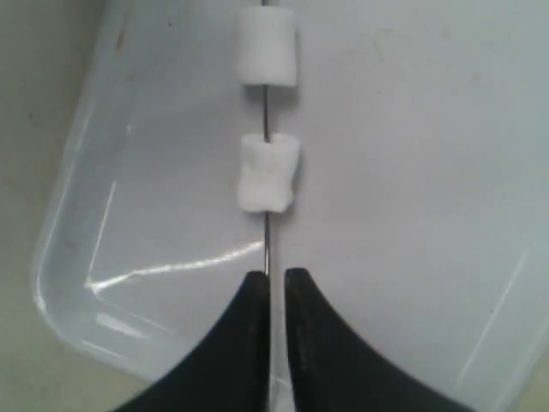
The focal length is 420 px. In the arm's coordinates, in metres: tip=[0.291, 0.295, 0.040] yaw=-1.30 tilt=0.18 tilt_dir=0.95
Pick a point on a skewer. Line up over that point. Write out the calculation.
Skewer: at (267, 245)
Going straight down, the gripper lands at: (289, 245)
Offset right in the image ≈ -0.009 m
Offset up in the image ≈ 0.000 m
Image right, in the arm's axes = (cos(yaw), sin(yaw)) = (cos(-1.30), sin(-1.30)) = (0.267, -0.964)
Image up, in the arm's axes = (-sin(yaw), cos(yaw)) = (0.964, 0.267)
Move = offset right · image right + offset up · image up = -0.009 · (0.267, -0.964) + 0.000 · (0.964, 0.267) = (-0.002, 0.009) m
New position = tip + move = (0.291, 0.295) + (-0.002, 0.009) = (0.289, 0.304) m
Distance to move = √((-0.002)² + 0.009²) = 0.009 m
Lined up before moving (within 0.02 m)? 0.009 < 0.02, so yes
